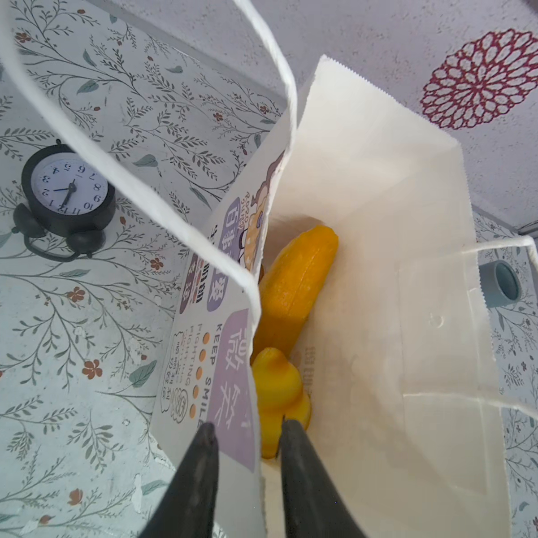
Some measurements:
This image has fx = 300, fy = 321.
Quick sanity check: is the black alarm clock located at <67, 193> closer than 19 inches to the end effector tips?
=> Yes.
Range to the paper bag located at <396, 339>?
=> 7.4 inches.
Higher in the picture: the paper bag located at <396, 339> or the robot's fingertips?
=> The paper bag located at <396, 339>.
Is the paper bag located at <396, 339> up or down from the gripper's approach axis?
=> Down.
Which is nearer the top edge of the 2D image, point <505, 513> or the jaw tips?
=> The jaw tips.
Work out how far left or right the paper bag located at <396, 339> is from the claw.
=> Right by 3.6 inches.
